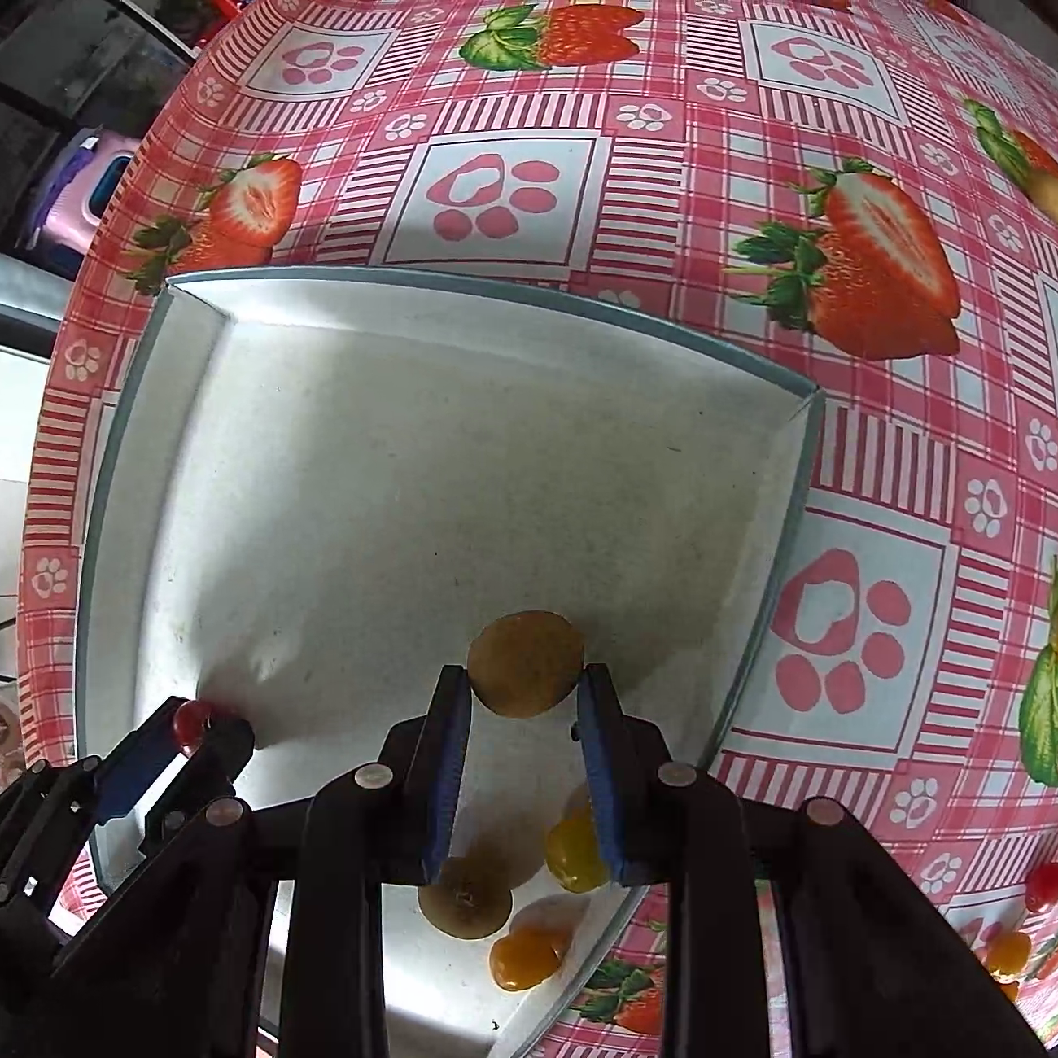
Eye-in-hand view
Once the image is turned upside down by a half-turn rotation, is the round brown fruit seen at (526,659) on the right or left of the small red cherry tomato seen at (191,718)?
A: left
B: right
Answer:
A
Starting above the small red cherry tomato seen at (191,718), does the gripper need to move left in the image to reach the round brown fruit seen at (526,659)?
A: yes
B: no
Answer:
B
